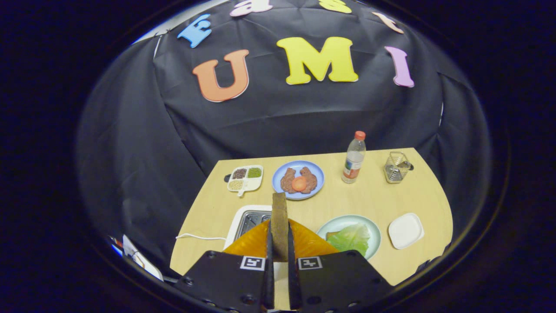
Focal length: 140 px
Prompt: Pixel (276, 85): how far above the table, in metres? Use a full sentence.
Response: Pixel (276, 85) is 0.394 m above the table.

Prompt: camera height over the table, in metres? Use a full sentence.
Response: The camera is 0.434 m above the table.

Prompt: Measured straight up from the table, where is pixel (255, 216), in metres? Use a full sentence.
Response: Pixel (255, 216) is 0.153 m above the table.

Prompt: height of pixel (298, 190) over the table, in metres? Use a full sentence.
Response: Relative to the table, the height of pixel (298, 190) is 0.018 m.

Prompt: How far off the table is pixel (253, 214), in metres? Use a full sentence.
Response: Relative to the table, the height of pixel (253, 214) is 0.156 m.

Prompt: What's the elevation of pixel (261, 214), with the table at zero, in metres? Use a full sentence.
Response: Pixel (261, 214) is 0.156 m above the table.

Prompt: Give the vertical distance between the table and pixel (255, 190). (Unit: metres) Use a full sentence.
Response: Pixel (255, 190) is 0.000 m above the table.

